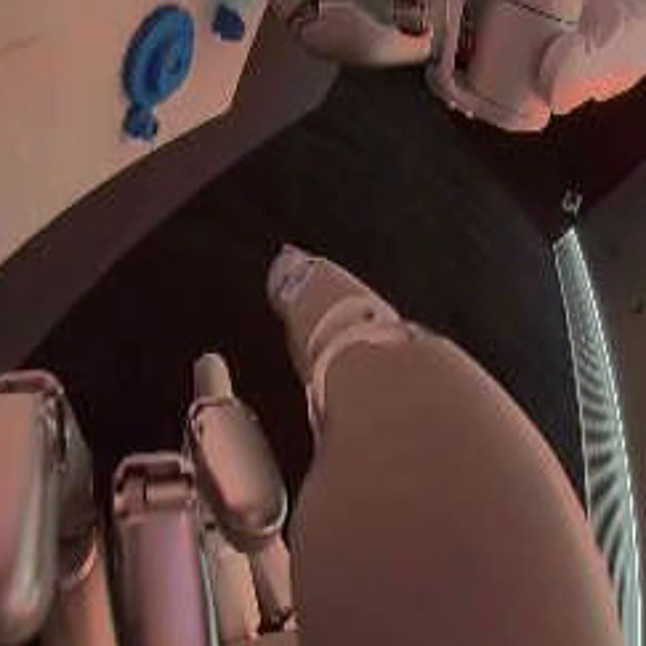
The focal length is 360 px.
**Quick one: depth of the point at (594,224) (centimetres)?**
224.9 centimetres.

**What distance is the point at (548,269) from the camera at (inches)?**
88.5 inches.

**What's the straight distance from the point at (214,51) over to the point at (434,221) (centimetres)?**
140.9 centimetres.

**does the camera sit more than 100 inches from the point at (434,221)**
No.

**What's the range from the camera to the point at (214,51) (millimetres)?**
285 millimetres.

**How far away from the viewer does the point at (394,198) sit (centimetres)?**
146.0 centimetres.

